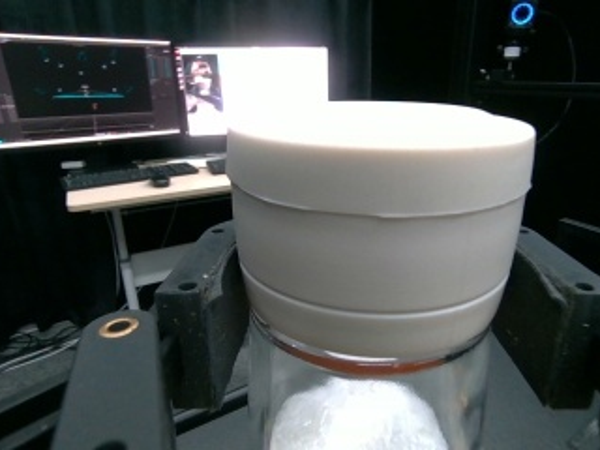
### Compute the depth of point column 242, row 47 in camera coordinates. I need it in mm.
~1601 millimetres

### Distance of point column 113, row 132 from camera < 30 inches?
no

